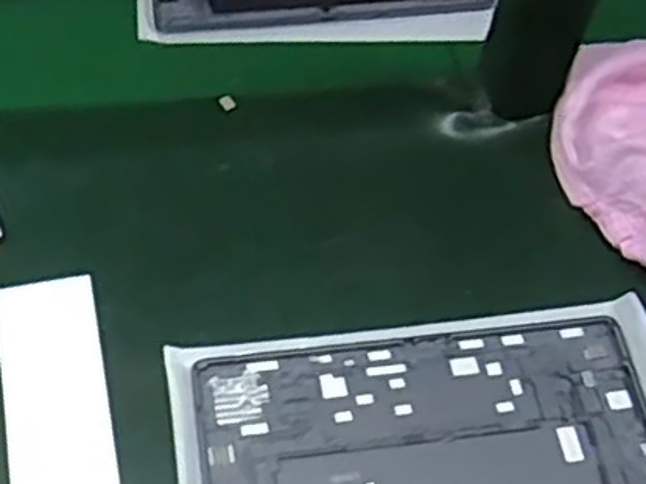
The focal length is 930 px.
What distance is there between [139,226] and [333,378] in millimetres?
158

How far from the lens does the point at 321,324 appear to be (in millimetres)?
562

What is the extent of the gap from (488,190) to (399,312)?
10.4 centimetres

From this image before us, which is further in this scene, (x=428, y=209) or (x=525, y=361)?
(x=428, y=209)

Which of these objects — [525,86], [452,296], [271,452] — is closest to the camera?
[271,452]

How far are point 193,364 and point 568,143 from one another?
28.9 centimetres

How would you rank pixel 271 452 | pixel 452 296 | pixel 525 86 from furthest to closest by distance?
pixel 525 86
pixel 452 296
pixel 271 452

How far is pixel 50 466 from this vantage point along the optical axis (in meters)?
0.499

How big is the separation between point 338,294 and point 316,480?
126mm

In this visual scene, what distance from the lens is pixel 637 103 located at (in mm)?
647

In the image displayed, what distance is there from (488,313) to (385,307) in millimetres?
66

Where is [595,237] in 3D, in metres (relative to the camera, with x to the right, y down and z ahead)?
(0.174, -0.002, 0.607)

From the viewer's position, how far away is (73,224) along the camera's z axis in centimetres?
58.5

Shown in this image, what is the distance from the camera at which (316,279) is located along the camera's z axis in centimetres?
58.9

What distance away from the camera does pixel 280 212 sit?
0.622m

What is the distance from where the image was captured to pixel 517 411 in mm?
533

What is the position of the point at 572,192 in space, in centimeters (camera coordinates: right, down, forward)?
(16.3, -3.1, 62.4)

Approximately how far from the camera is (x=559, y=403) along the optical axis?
0.538 meters

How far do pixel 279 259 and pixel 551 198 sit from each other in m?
0.184

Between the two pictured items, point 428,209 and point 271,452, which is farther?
point 428,209

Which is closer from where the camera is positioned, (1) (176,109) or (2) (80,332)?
(2) (80,332)

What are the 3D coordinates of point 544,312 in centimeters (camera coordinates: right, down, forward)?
(13.6, 4.4, 57.9)

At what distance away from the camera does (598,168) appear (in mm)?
612
